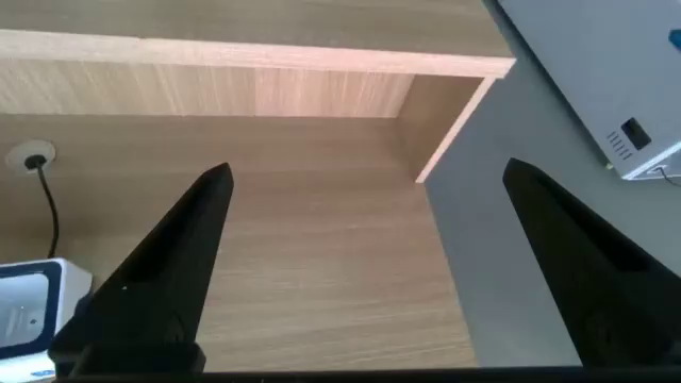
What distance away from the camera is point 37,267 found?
359 mm

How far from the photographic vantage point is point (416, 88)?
575mm

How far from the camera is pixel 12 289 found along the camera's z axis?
35.3cm

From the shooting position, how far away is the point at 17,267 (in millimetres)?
350

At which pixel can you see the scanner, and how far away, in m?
(27, 319), 0.346 m

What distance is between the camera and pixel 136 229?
17.79 inches
